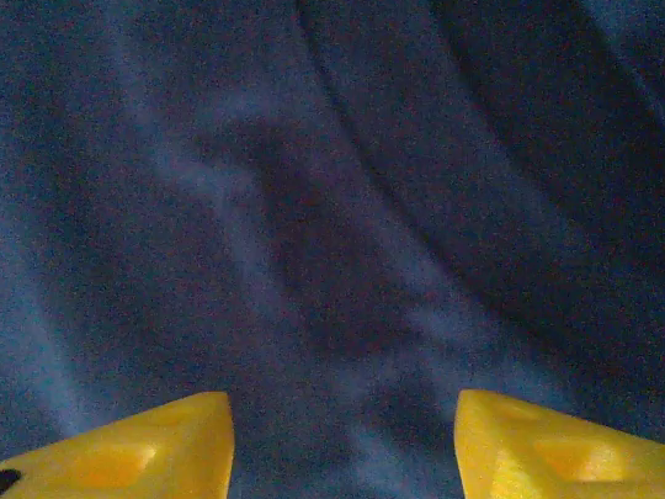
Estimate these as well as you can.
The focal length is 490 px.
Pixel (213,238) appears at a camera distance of 112 millimeters.
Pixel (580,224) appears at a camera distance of 91 millimeters.
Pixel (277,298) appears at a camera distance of 113 millimeters.
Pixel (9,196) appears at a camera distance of 121 millimeters.
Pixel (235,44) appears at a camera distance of 95 millimeters.
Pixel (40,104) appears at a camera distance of 110 millimeters.
